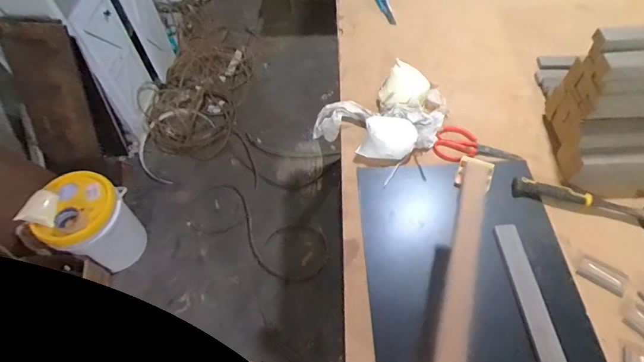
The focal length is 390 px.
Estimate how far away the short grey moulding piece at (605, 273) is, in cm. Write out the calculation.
Endpoints: (578, 262), (625, 287)
Real size ≈ 9.8 cm
Apparent size = √((625 - 578)² + (287 - 262)²) = 53 px
Depth = focal length × real size / apparent size = 390 × 9.8 / 53 = 72.1 cm
